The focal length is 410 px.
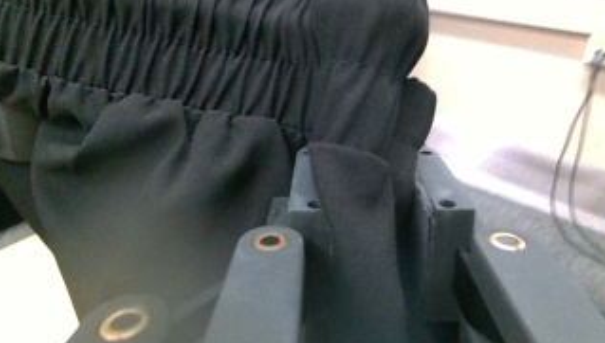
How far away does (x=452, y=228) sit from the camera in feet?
0.240

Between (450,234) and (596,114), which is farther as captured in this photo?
(596,114)

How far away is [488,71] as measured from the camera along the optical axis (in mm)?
1385

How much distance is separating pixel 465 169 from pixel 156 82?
1.742 metres

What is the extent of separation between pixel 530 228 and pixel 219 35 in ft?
5.031

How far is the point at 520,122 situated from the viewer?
1393mm

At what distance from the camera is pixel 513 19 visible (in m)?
1.253

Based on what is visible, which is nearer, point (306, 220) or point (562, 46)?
point (306, 220)

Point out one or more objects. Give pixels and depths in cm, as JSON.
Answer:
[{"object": "cloth", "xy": [211, 95], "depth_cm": 15.7}]

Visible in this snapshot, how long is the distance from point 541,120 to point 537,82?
0.446ft

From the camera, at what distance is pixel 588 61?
3.792 ft

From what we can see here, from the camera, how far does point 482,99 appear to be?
1.447 m

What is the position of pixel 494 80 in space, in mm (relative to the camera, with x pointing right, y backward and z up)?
(671, -1388, 319)

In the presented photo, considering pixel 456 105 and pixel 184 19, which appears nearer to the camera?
pixel 184 19

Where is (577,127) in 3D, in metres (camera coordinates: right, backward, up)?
(0.901, -1.284, 0.142)

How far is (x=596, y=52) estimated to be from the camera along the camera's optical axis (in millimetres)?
1131

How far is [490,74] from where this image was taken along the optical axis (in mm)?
1385

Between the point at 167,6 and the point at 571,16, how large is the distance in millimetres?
1353
